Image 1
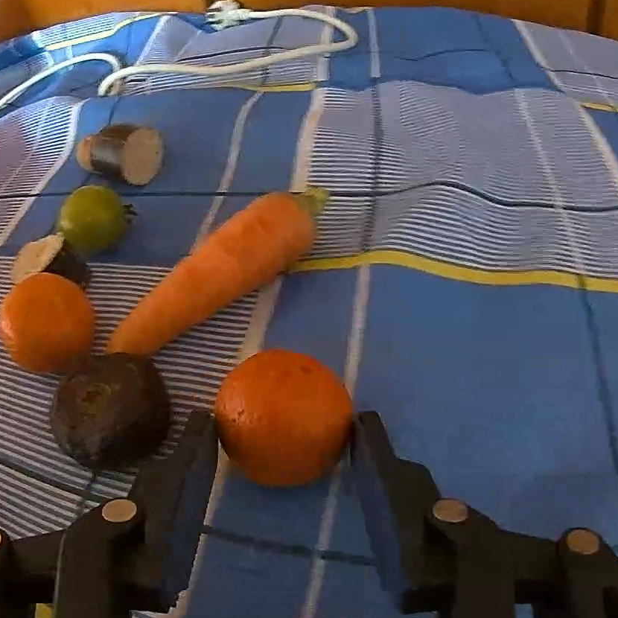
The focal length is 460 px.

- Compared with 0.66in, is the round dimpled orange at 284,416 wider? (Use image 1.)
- yes
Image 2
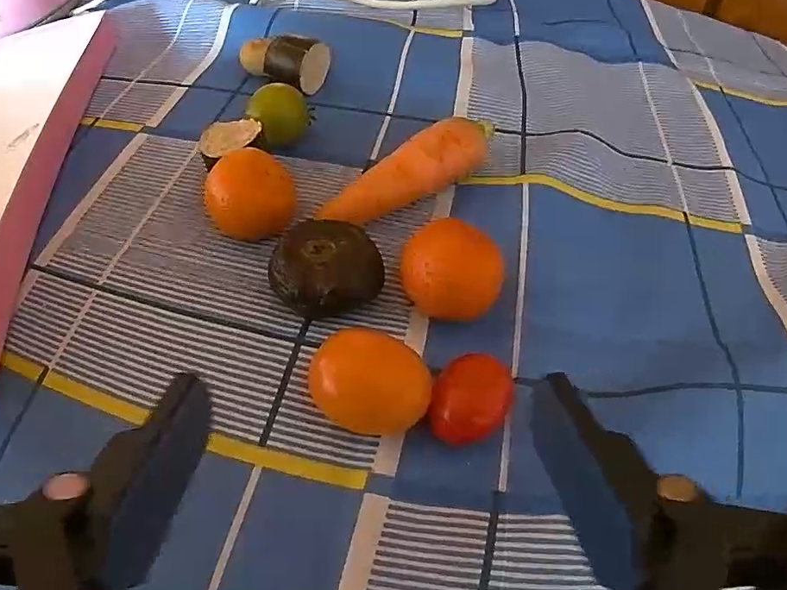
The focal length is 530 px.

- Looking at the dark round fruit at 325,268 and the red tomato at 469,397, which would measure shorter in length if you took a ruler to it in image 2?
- the red tomato
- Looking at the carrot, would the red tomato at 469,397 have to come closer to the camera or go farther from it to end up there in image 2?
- farther
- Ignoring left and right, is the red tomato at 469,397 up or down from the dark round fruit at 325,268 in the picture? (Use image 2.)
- down
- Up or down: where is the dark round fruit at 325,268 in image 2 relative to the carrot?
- down
